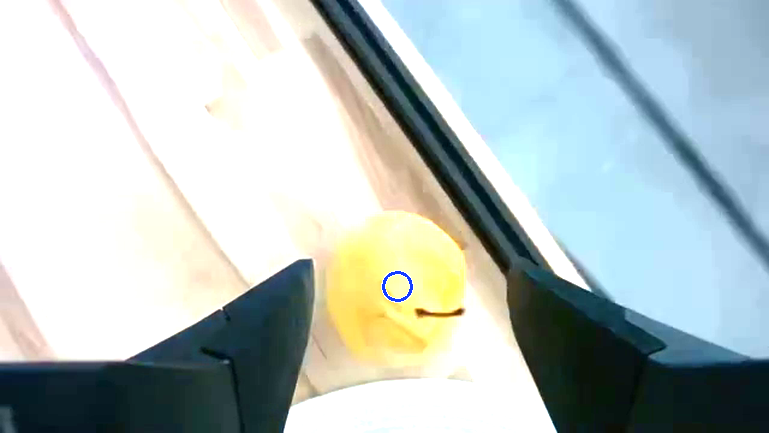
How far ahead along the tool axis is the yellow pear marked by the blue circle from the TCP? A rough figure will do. 6 centimetres.
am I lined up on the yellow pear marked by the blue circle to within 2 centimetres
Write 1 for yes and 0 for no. 0
